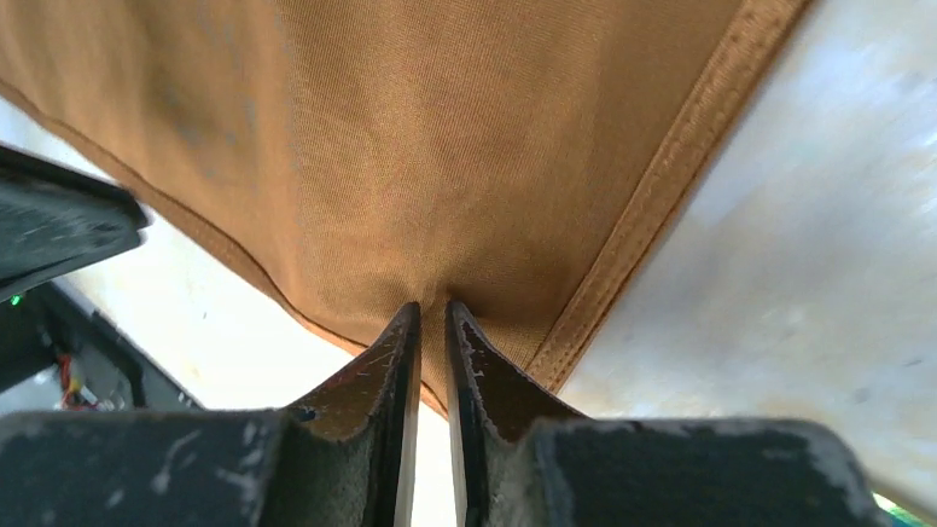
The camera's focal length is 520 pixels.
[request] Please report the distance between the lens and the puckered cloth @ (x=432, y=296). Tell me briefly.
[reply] Maybe 5.9 inches.
